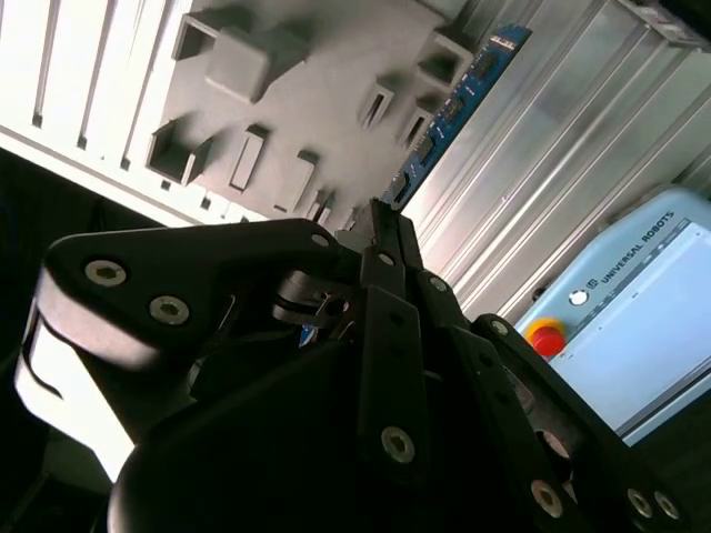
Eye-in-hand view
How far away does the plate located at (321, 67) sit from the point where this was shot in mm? 343 mm
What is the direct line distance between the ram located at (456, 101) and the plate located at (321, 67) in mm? 209 mm
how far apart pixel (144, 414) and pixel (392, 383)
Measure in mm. 41 mm
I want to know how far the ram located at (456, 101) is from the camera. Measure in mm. 167 mm
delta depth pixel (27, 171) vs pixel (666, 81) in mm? 888 mm
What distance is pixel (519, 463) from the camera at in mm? 72 mm
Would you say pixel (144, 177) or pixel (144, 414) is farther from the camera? pixel (144, 177)
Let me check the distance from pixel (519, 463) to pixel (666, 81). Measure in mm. 385 mm
